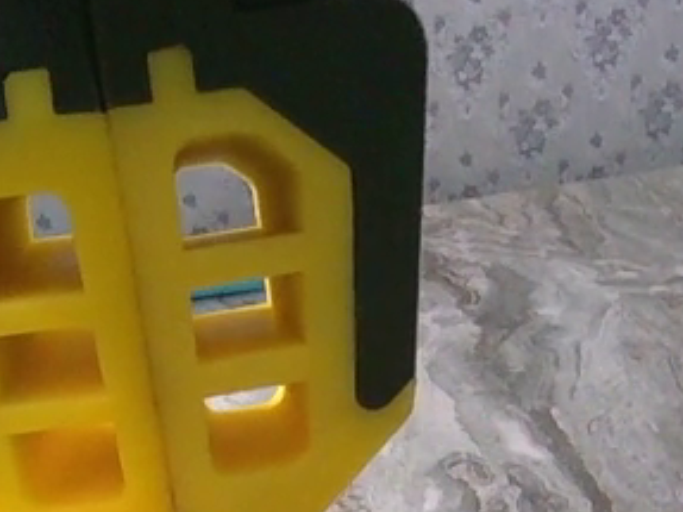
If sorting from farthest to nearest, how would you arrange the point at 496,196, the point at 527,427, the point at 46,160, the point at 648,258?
the point at 496,196, the point at 648,258, the point at 527,427, the point at 46,160

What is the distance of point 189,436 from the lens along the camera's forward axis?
89 mm

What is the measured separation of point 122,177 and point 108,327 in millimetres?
14

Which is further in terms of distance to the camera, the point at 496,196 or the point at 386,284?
the point at 496,196

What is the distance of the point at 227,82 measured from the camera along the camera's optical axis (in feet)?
0.26

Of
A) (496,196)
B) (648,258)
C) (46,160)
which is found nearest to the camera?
(46,160)

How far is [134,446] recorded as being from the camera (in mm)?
87

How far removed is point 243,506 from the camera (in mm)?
94

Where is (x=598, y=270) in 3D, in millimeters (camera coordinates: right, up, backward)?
(168, -11, -638)

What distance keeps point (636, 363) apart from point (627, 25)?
351mm

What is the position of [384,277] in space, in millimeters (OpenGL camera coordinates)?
(4, -2, -90)

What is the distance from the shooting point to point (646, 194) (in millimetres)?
745

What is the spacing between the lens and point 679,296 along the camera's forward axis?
0.60m

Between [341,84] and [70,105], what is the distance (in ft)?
0.07

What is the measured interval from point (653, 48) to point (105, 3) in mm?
788

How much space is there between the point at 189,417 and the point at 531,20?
0.72 metres

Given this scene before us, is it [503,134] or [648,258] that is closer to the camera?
[648,258]

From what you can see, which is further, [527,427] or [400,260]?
[527,427]

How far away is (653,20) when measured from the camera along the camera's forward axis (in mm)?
790

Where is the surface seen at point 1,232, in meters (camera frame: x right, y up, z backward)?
(-0.031, 0.002, -0.084)

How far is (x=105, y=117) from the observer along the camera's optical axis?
77 millimetres

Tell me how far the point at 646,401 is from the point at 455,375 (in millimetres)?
100

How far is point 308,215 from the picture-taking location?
8.5cm
